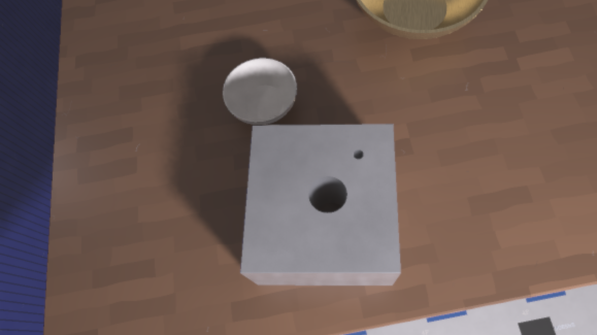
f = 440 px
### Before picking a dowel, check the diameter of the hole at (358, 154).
roughly 10 millimeters

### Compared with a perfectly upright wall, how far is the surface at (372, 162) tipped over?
roughly 90°

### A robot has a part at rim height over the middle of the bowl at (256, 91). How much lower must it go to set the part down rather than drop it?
roughly 28 millimeters

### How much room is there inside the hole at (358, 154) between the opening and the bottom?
roughly 16 millimeters

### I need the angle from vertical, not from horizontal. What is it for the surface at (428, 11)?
roughly 90°

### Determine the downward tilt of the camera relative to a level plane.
roughly 67°

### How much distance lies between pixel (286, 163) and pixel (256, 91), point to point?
roughly 156 millimeters

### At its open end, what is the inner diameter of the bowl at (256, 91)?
roughly 82 millimeters

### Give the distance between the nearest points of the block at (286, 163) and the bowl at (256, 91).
roughly 29 millimeters

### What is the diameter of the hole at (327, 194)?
roughly 35 millimeters

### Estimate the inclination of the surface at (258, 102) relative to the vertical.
roughly 90°

